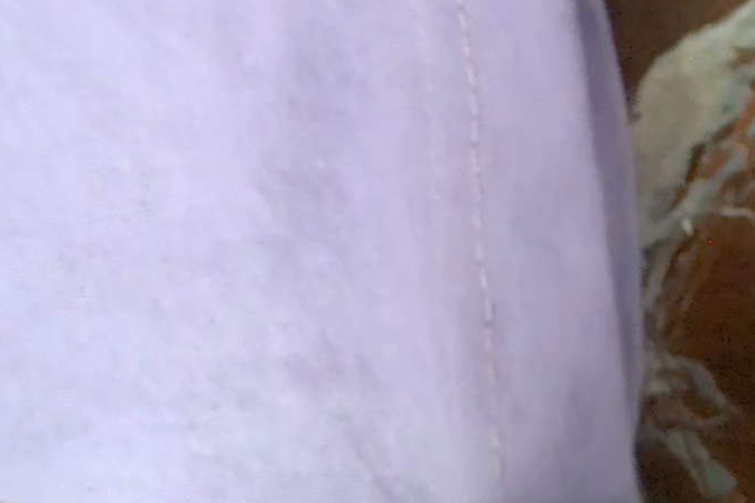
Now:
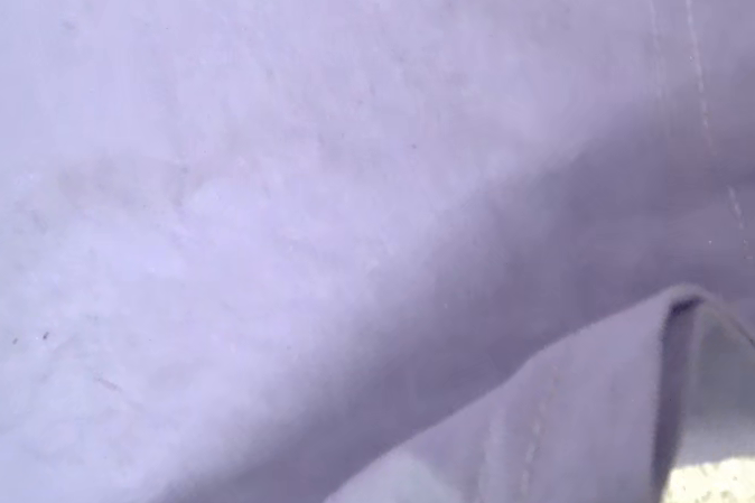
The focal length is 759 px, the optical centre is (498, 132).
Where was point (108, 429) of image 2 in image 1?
out of view
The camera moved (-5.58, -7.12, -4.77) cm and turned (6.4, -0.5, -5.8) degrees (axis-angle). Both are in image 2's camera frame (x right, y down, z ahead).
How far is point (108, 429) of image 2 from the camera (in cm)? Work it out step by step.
Match in image 1: out of view, so can't triangulate
Depth ≈ 19.8 cm
